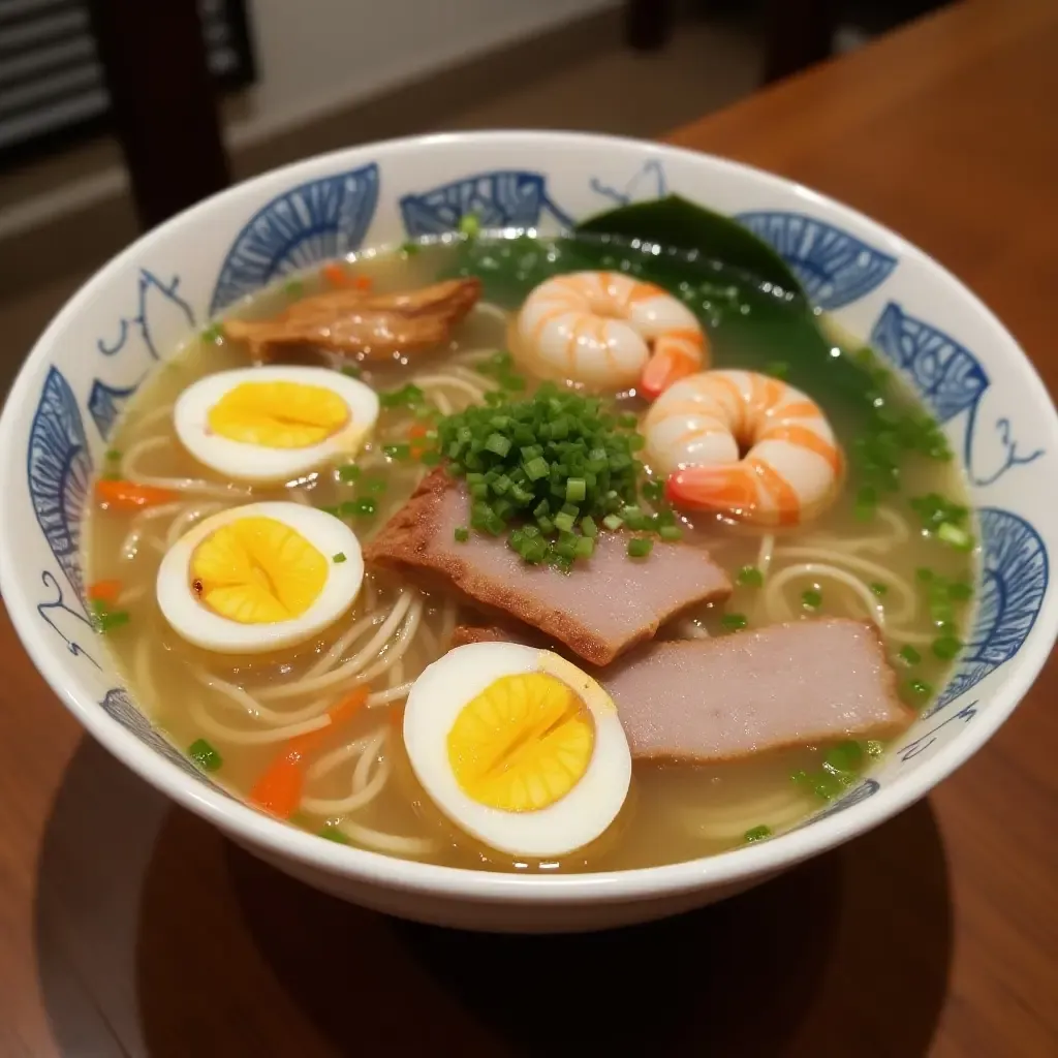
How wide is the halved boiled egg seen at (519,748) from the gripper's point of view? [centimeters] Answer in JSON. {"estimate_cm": 4.6}
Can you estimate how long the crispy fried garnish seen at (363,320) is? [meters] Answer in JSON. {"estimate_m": 0.063}
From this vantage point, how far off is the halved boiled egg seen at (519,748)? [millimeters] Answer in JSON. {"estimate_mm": 309}
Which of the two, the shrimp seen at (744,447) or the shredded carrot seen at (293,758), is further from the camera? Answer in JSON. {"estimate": "shrimp"}
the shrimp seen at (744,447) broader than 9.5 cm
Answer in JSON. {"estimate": false}
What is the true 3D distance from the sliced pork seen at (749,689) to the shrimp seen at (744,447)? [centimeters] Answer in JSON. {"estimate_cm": 7.6}
